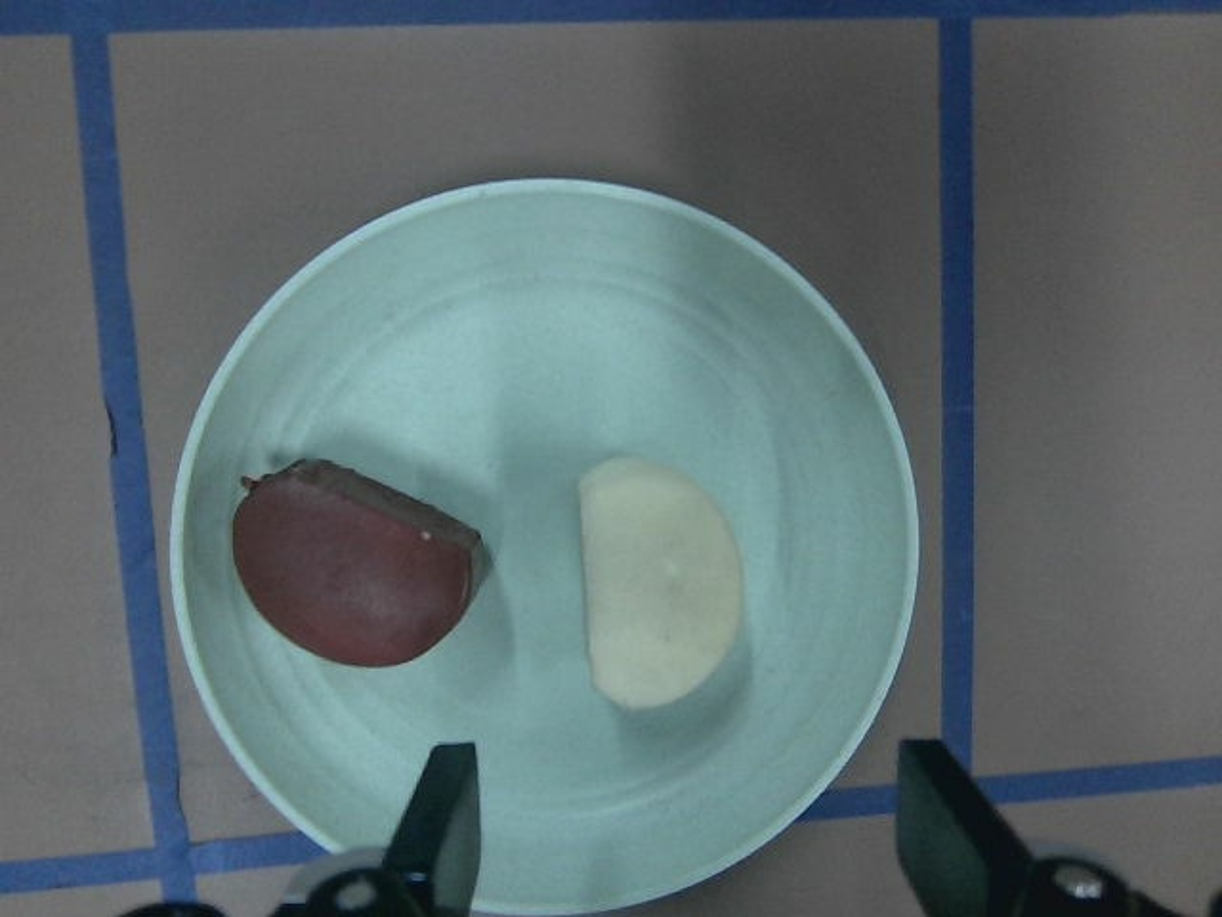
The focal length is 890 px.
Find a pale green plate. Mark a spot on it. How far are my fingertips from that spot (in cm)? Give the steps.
Where the fingertips would meet: pixel (684, 779), depth ≈ 16.0 cm
Pale green plate: pixel (506, 335), depth ≈ 24.9 cm
Ahead = object depth − fingertip depth = 24.9 − 16.0 = 8.9 cm
Right of the fingertips ≈ -4.3 cm
Down from the fingertips ≈ -9.3 cm
Total distance = √(ahead² + right² + down²) = √(8.9² + (-4.3)² + (-9.3)²) = 13.6 cm
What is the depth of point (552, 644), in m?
0.261
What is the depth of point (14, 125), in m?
0.237
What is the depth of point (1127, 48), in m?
0.258
